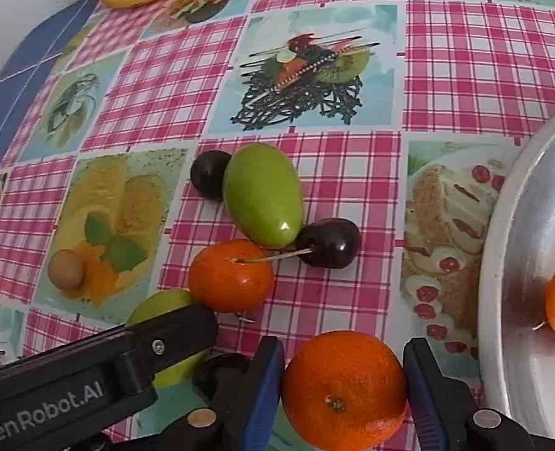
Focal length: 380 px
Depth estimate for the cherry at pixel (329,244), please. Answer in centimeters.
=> The camera is 15.2 cm from the cherry at pixel (329,244).
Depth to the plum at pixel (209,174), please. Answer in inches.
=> About 7.5 in from the camera.
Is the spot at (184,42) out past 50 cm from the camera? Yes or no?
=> no
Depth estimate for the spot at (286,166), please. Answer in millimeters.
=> I'd say 166 mm.
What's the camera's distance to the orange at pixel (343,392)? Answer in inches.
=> 3.9 in or so.
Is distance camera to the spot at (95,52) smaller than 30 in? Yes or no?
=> yes
